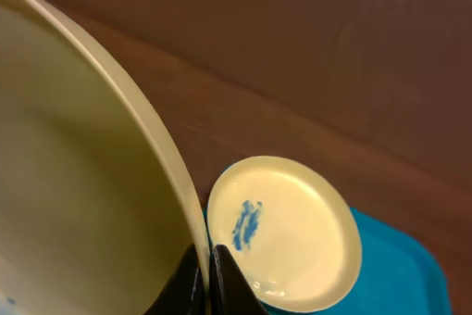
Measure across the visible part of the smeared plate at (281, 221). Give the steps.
True span ≈ 18.9 cm
Opposite edges: (232, 165), (341, 298)
Apparent span = √((341 - 232)² + (298 - 165)²) = 172 px
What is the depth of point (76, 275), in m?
0.13
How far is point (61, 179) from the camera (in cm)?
11.4
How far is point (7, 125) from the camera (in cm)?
11.3
